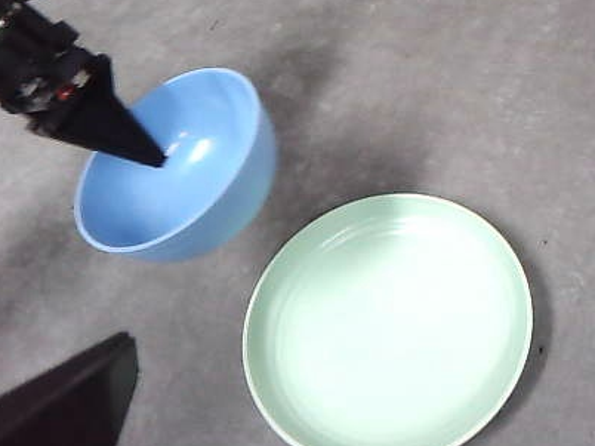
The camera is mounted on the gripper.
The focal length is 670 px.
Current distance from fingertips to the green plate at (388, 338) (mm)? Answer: Roughly 345 mm
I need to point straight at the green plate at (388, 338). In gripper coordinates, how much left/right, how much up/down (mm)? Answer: Right: 4 mm, down: 189 mm
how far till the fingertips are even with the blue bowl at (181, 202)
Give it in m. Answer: Roughly 0.316 m
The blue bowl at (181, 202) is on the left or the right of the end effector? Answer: Left
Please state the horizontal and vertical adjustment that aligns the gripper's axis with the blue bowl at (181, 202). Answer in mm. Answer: Left: 136 mm, down: 99 mm
